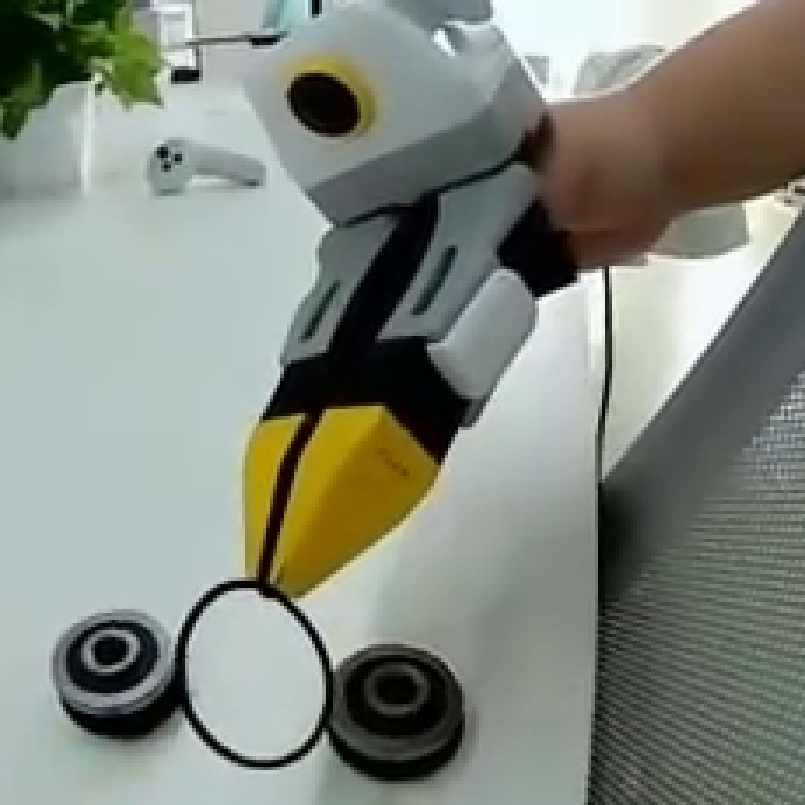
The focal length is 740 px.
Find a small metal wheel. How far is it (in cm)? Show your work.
Location: (397, 701)
Edge pixels: (330, 712), (463, 712)
Span in the image = 463 - 330 = 133 px
Physical span ≈ 4.0 cm
Depth = focal length · physical span / span in the image = 740 · 4.0 / 133 = 22.3 cm
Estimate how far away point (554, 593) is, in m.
0.276
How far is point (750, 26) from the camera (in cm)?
20.1
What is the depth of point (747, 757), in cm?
19.3
